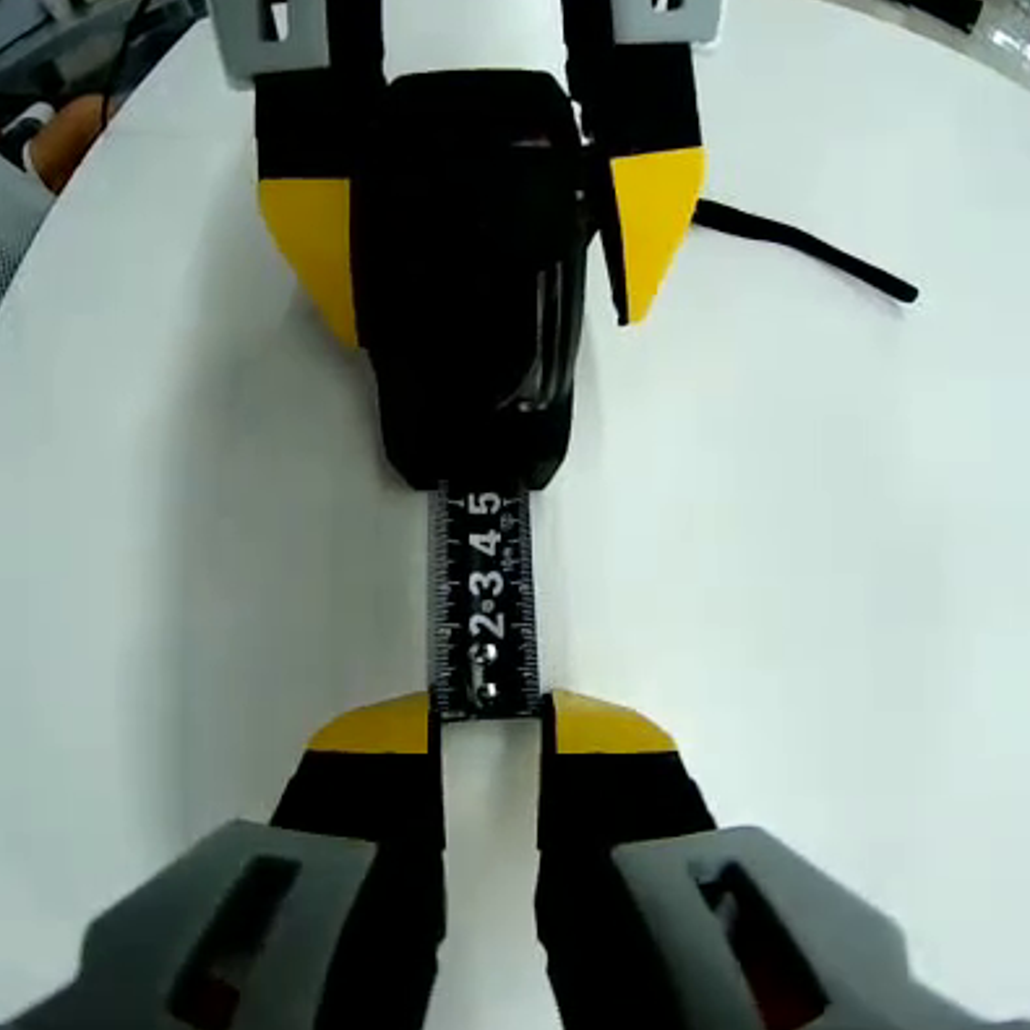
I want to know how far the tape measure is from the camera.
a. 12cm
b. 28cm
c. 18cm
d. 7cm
a. 12cm
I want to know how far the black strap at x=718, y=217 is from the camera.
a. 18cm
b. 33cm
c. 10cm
a. 18cm
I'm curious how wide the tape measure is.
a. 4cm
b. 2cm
b. 2cm
